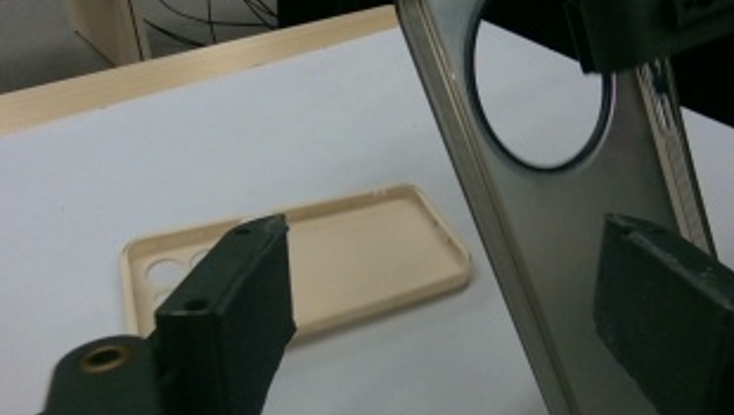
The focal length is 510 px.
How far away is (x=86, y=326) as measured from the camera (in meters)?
0.235

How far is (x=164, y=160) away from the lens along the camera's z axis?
336mm

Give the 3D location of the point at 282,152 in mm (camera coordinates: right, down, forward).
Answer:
(-56, -37, 350)

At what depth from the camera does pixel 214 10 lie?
6.834 feet

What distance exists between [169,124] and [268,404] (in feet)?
0.752

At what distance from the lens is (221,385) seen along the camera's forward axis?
7.1 centimetres

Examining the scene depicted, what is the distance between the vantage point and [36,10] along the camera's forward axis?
2128 millimetres

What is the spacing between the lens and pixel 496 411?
215 millimetres

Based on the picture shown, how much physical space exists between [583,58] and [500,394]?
0.482ft

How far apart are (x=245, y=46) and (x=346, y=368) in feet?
1.299

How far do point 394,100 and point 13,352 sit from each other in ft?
0.978

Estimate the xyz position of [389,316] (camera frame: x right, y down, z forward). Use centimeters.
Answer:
(1.1, 5.3, 25.0)

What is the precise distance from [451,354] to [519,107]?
0.258m

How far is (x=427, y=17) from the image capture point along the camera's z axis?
0.118m

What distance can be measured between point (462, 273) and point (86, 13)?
1.955 meters

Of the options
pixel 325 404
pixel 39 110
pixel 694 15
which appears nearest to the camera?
pixel 694 15

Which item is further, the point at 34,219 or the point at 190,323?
the point at 34,219

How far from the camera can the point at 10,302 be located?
0.798ft

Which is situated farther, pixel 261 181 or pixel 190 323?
pixel 261 181

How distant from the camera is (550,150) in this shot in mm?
378

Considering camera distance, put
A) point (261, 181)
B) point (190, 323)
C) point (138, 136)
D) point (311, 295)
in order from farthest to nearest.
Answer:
point (138, 136) > point (261, 181) > point (311, 295) > point (190, 323)

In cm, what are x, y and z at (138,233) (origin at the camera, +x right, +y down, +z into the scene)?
(-12.2, 1.4, 28.3)

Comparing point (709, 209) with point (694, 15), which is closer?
point (694, 15)
